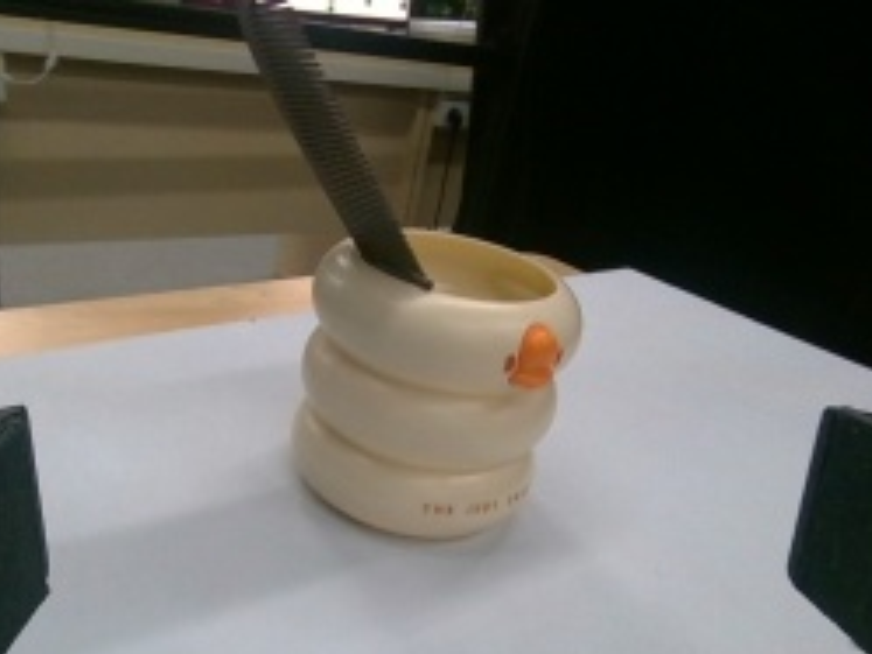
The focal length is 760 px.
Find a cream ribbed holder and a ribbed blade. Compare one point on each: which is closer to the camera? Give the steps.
Cream ribbed holder: at (432, 361), depth: about 25.8 cm
Ribbed blade: at (281, 50), depth: about 22.9 cm
Compare the depths: 22.9 < 25.8
Closer to the camera: ribbed blade
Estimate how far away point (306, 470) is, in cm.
31.1
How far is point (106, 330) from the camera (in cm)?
46.6
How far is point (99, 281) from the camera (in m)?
2.150
